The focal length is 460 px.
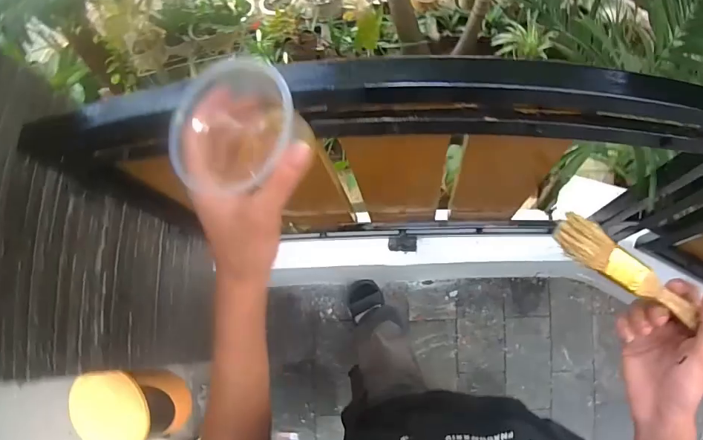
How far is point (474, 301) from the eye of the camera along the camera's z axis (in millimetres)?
1381

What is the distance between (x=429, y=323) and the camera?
1381 millimetres

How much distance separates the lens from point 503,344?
1.318 m

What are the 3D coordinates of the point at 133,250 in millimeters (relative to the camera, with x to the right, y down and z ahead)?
(-427, 44, 821)

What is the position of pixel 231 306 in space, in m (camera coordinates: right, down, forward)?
(-0.090, 0.061, 0.324)

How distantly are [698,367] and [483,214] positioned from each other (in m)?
0.742

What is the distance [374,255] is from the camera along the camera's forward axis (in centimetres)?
114.7

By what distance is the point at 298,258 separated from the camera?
117.8cm

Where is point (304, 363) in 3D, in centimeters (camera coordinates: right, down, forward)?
(-15.8, 45.4, 141.1)

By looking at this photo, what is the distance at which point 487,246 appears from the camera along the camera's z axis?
44.29 inches

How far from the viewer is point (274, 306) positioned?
1.541 meters

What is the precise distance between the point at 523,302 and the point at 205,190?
4.112 feet

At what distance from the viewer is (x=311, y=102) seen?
499 millimetres

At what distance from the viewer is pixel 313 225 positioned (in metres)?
0.978
